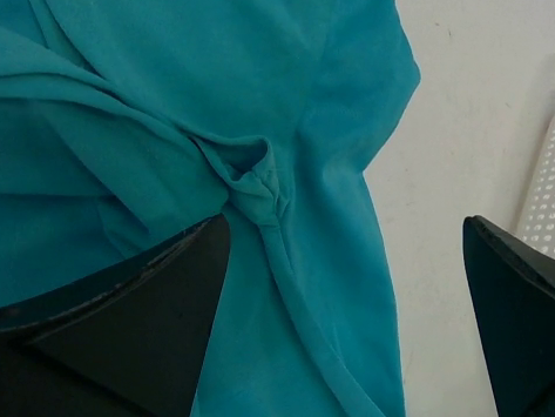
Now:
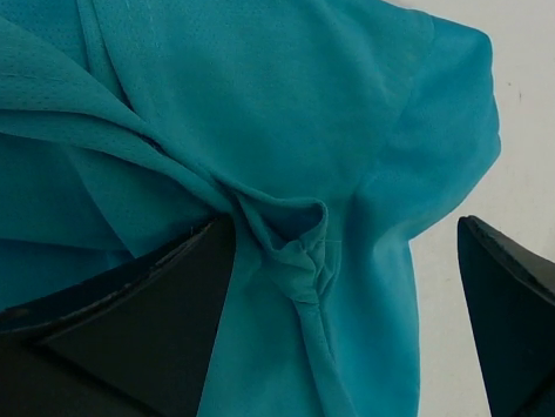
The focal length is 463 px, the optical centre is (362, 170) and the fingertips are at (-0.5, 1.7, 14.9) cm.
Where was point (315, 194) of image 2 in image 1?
[260, 132]
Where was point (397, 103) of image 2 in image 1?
[316, 47]
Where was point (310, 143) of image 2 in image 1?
[248, 90]
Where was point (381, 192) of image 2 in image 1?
[320, 125]
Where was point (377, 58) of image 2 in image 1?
[291, 12]
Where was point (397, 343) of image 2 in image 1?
[364, 262]
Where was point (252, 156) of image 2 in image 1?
[202, 105]
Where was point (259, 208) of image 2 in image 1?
[216, 148]
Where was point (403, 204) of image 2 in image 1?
[340, 134]
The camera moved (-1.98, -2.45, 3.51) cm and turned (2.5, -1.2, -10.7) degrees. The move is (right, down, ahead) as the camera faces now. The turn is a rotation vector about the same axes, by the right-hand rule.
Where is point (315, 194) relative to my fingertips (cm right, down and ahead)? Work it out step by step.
Match in image 1: (260, 132)
Lens distortion: small
With the camera's turn undone = (260, 132) rotated by (-2.5, 1.2, 10.7) degrees = (277, 135)
Parallax in y = 135 - 194 = -59 px
Pixels from centre = 135 - 170 = -35 px
Depth = (focal length * move down - pixels from centre * move ahead) / parallax = (463 * (-2.45) - (-35) * 3.51) / (-59) = (-1134.35 - (-122.85)) / (-59) = -1011.5 / (-59) = 17.1 cm
Right of the camera = (x - centre x) * depth / focal length = (315 - 362) * 17.1 / 463 = -1.7 cm
Down from the camera = (y - centre y) * depth / focal length = (194 - 170) * 17.1 / 463 = 0.9 cm
Offset = (right, down, depth) - fingertips = (-1.7, 0.9, 17.1) - (-0.5, 1.7, 14.9) = (-1.2, -0.8, 2.2) cm
Would the fingertips close on that exact spot? no
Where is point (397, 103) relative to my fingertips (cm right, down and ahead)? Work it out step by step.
Match in image 1: (316, 47)
Lens distortion: small
With the camera's turn undone = (316, 47) rotated by (-2.5, 1.2, 10.7) degrees = (348, 63)
Parallax in x = 348 - 397 = -49 px
Pixels from centre = 348 - 362 = -14 px
Depth = (focal length * move right - pixels from centre * move ahead) / parallax = (463 * (-1.98) - (-14) * 3.51) / (-49) = (-916.74 - (-49.14)) / (-49) = -867.6 / (-49) = 17.7 cm
Right of the camera = (x - centre x) * depth / focal length = (397 - 362) * 17.7 / 463 = 1.3 cm
Down from the camera = (y - centre y) * depth / focal length = (103 - 170) * 17.7 / 463 = -2.6 cm
Offset = (right, down, depth) - fingertips = (1.3, -2.6, 17.7) - (-0.5, 1.7, 14.9) = (1.8, -4.3, 2.8) cm
Would the fingertips close on that exact spot? no
